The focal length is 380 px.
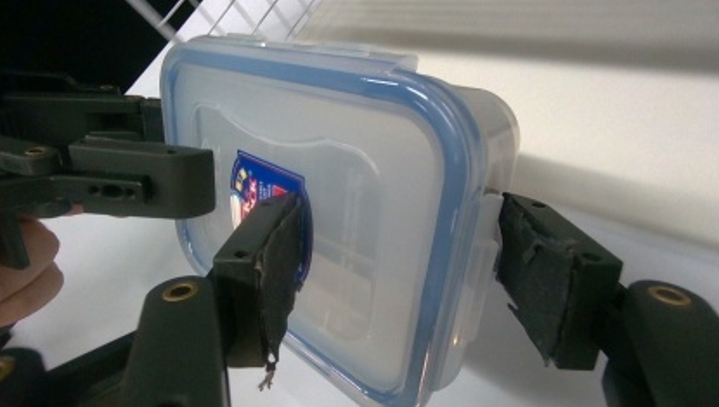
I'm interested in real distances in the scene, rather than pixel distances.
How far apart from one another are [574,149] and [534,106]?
34mm

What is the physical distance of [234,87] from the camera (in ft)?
0.370

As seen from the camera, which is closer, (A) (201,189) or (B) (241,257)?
(B) (241,257)

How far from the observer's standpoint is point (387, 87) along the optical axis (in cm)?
7.5

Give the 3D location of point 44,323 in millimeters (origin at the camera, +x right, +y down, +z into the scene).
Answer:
(-265, 100, 314)

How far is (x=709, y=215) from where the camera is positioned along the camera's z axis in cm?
14.4

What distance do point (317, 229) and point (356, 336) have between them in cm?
3.0

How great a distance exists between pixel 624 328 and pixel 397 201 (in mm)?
46

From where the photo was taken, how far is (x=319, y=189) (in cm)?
9.5

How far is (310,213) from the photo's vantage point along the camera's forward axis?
0.099 meters

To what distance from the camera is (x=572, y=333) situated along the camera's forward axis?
7.1 centimetres

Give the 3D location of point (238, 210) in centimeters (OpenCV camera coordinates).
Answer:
(-4.5, 0.3, 13.9)

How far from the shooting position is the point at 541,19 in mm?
222

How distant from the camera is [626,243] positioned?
0.163 metres

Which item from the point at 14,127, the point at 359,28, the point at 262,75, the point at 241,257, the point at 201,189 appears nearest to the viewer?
the point at 241,257

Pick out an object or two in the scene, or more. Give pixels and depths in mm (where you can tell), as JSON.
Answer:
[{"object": "label", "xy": [253, 193]}, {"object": "container", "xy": [366, 196], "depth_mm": 86}]

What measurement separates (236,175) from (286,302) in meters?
0.061

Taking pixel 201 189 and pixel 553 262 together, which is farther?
pixel 201 189
